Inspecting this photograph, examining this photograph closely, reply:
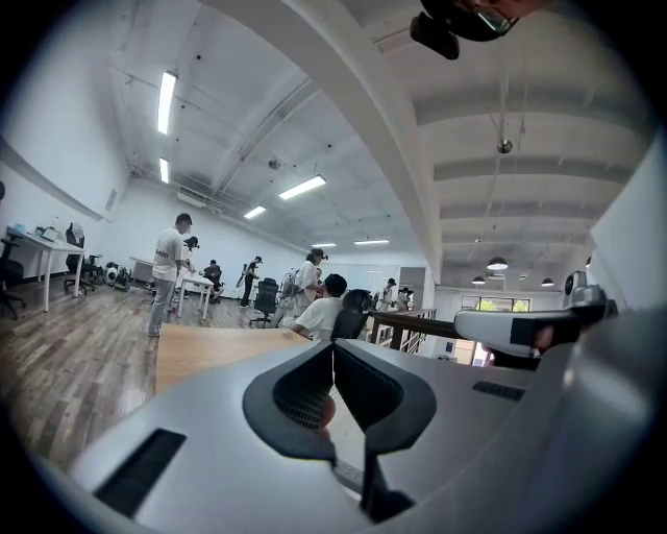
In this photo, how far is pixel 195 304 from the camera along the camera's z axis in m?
3.275

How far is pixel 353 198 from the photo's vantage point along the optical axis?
415.4cm

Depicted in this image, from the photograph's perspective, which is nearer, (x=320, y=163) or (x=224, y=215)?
(x=320, y=163)

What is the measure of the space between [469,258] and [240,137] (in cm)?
830.2

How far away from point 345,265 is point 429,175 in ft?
14.135

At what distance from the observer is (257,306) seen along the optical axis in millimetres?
3226

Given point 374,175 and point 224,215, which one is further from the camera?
point 224,215

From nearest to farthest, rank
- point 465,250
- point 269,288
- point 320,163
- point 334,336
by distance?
point 334,336, point 320,163, point 269,288, point 465,250

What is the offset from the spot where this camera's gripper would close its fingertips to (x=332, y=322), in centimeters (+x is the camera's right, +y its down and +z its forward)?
(0.2, 40.7, 105.7)

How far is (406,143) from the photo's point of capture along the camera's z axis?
3.908 feet

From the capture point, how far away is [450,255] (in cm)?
573.1

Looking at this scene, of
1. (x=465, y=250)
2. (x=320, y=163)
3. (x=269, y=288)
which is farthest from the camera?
(x=465, y=250)

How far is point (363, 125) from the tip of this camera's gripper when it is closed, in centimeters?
119.9

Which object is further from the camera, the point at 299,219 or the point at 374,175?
the point at 299,219

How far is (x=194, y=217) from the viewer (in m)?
4.060

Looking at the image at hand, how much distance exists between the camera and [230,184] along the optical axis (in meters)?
3.903

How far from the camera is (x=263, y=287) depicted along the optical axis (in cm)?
346.8

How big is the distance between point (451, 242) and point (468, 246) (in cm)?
108.9

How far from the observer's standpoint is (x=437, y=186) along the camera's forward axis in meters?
3.004

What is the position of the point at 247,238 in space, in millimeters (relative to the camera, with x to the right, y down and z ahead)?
(-3183, -938, 5519)

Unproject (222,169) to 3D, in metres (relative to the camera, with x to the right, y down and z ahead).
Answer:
(-2.725, -2.342, 3.130)

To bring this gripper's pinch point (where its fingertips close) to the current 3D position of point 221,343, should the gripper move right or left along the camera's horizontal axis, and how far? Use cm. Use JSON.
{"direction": "left", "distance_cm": 51.8}

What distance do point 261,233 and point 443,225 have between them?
6404 mm

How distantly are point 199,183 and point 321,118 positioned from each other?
397.9cm

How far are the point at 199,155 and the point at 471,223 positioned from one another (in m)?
7.565

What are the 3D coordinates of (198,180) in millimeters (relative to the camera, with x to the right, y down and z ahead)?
(-3770, -2331, 3369)

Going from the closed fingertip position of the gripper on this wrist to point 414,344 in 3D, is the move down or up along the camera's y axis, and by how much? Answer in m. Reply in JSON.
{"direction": "down", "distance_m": 1.280}
